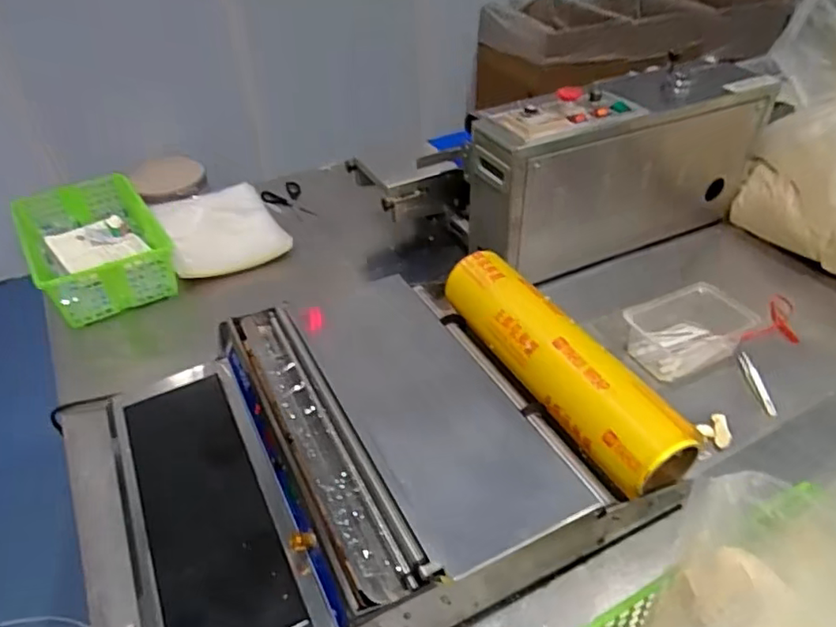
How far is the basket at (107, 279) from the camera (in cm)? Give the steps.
Edges: (29, 273), (163, 228)
Actual size ≈ 25.8 cm
Apparent size = √((163 - 29)² + (273 - 228)²) = 141 px
Focal length ≈ 580 px
Depth = focal length × actual size / apparent size = 580 × 25.8 / 141 = 106.1 cm
